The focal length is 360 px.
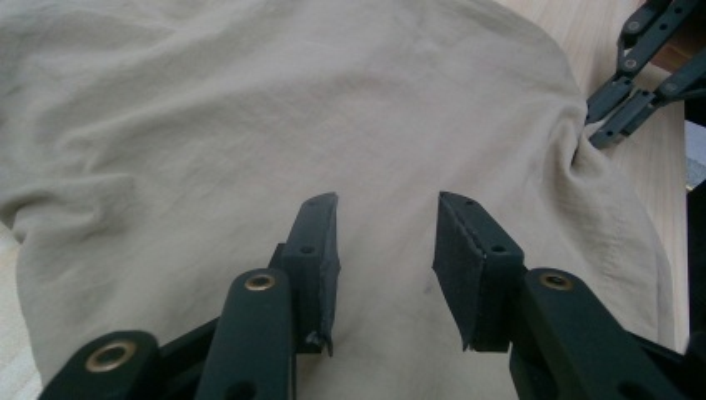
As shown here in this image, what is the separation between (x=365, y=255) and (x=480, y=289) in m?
0.08

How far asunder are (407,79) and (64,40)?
177mm

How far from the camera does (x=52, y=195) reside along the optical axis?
0.12 meters

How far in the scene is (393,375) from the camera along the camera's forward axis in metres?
0.13

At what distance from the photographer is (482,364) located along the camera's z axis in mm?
135

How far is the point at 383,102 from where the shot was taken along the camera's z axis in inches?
8.08

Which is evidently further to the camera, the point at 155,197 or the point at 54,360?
the point at 155,197

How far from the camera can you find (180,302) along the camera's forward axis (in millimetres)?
107

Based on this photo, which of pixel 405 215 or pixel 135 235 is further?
pixel 405 215

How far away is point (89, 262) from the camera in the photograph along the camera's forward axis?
10.8 centimetres

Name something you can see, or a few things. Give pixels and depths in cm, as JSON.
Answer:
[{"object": "shorts", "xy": [250, 107], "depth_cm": 17.7}]

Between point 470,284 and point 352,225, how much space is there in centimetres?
8.8

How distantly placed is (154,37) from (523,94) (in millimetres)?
218

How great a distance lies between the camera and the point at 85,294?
0.10 meters

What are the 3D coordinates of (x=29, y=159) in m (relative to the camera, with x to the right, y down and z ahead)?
(-0.114, -0.014, 0.126)

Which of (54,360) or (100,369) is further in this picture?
(54,360)

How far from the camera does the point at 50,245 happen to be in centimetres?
10.5

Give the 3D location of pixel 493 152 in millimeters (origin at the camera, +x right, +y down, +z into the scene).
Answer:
(78, -27, 201)
